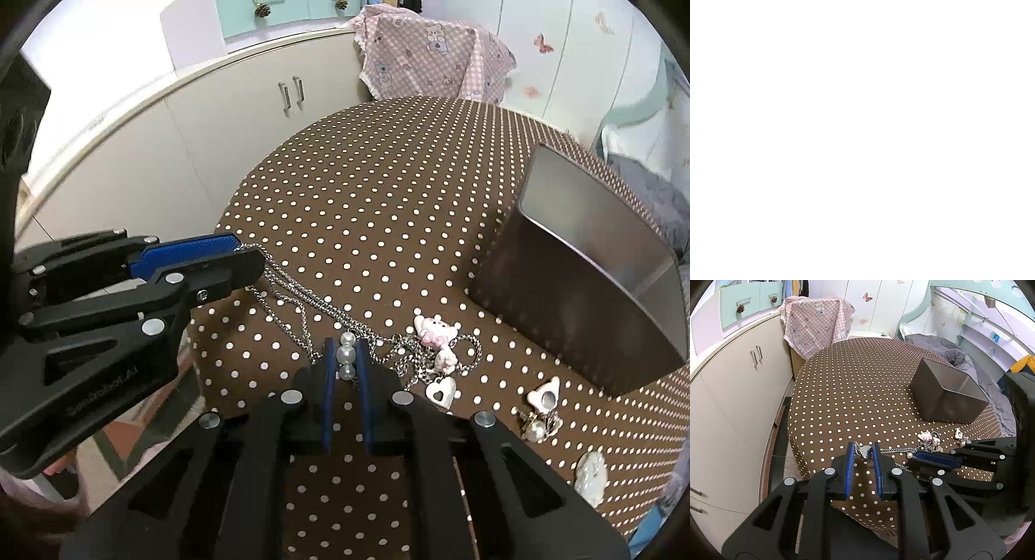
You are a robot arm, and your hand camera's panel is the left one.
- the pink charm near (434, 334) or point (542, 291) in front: point (542, 291)
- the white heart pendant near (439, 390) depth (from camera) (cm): 11.3
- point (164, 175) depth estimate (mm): 473
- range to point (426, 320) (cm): 12.9
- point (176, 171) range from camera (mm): 498
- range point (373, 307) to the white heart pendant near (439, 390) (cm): 5.5
